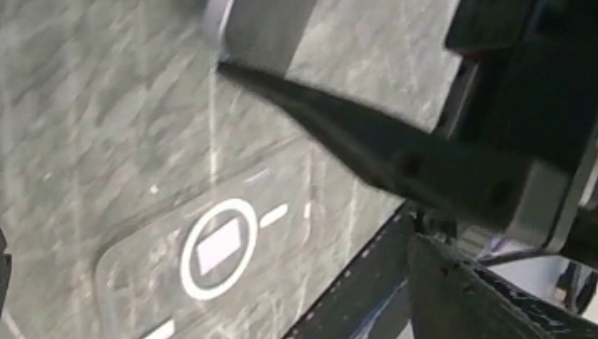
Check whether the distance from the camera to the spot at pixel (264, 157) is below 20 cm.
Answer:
No
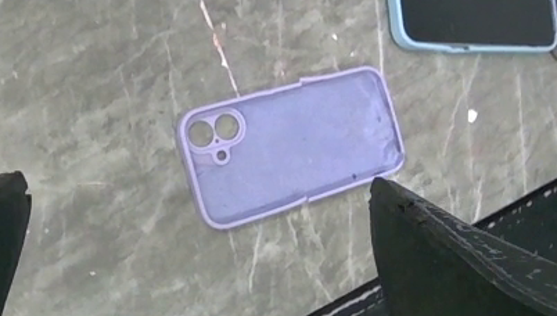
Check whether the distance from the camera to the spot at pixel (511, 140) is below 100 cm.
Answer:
Yes
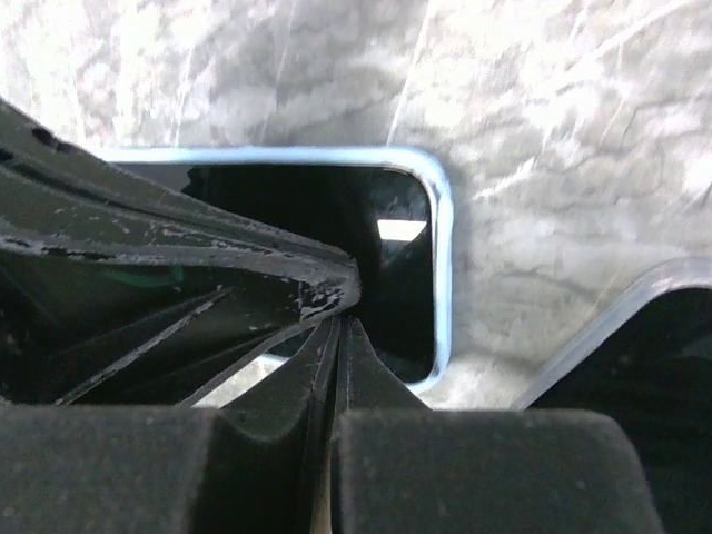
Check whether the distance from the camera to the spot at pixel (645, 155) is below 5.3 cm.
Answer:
No
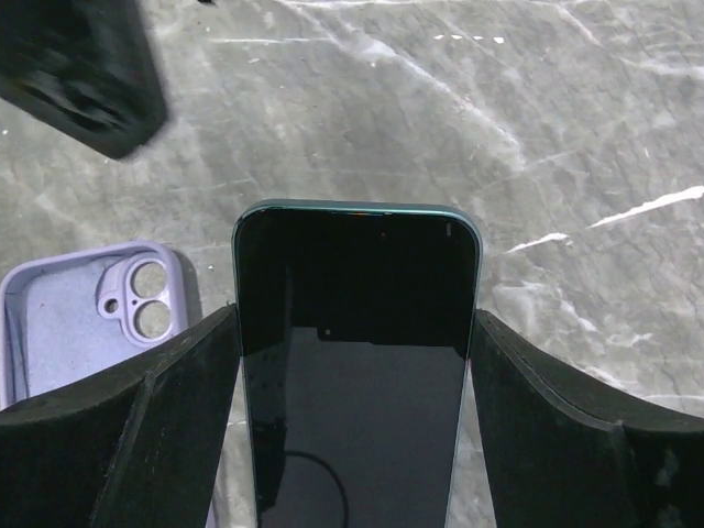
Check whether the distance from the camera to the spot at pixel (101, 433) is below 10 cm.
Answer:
Yes
